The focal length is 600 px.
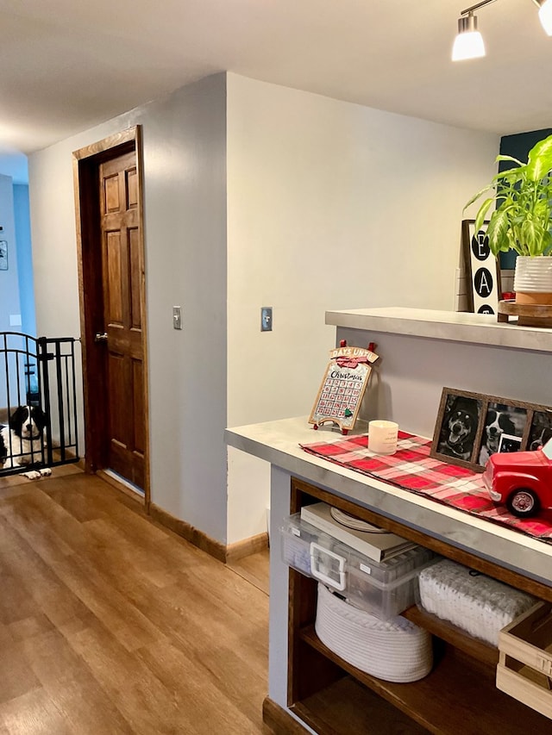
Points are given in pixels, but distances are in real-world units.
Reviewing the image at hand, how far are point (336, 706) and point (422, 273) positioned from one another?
2.56 metres

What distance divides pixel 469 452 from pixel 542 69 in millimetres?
1984

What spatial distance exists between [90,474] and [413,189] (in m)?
2.82

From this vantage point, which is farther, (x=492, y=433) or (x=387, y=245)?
(x=387, y=245)

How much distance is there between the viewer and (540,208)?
53.4 inches

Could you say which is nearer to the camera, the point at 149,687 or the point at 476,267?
the point at 149,687

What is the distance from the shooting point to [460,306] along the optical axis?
13.1 ft

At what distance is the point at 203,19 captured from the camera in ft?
6.62

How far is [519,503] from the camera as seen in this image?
3.76ft

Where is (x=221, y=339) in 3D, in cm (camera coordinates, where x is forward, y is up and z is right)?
(277, 13, -25)

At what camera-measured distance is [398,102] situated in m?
3.10

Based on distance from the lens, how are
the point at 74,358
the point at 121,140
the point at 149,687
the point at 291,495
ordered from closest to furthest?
the point at 291,495 < the point at 149,687 < the point at 121,140 < the point at 74,358

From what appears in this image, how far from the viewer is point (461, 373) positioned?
1550 millimetres

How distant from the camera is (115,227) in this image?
3727 mm

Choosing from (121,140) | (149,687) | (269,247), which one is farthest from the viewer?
(121,140)

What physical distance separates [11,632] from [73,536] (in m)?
0.85

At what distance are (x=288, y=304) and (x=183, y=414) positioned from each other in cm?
79

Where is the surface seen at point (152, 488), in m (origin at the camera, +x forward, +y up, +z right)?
(3.45, -0.70, -0.71)

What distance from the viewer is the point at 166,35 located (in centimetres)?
218

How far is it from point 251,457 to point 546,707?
6.44 ft

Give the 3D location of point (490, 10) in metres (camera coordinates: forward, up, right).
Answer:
(1.98, 1.18, 0.71)

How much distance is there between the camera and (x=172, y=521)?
3.27m

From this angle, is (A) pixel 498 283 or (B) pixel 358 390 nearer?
(B) pixel 358 390
